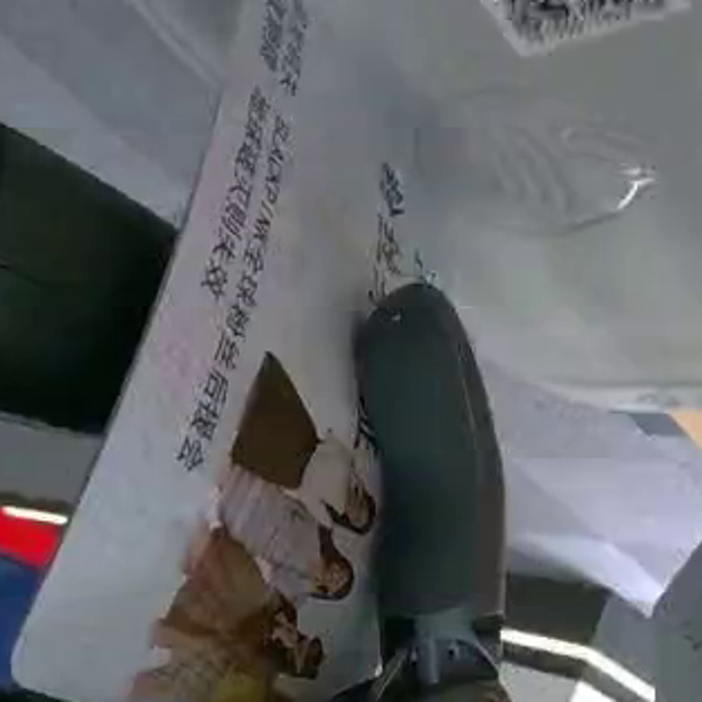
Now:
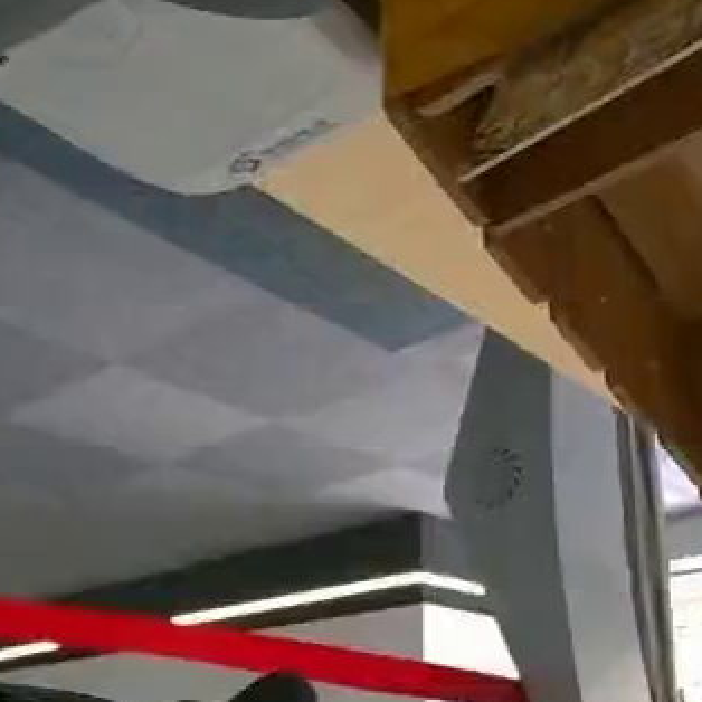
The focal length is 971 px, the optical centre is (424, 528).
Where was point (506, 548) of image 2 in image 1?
[701, 694]
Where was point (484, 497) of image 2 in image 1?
[695, 633]
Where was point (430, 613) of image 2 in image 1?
[582, 694]
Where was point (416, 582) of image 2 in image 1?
[582, 658]
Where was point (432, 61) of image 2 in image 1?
out of view
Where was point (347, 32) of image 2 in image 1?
out of view
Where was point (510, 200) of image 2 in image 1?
out of view
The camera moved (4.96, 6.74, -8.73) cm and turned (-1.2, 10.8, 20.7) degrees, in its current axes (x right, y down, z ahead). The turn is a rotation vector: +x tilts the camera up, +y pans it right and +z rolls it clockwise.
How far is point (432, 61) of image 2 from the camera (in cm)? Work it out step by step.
In image 1: out of view, so can't triangulate
Depth ≈ 19.0 cm
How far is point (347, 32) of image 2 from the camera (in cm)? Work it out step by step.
In image 1: out of view, so can't triangulate
Depth ≈ 22.9 cm
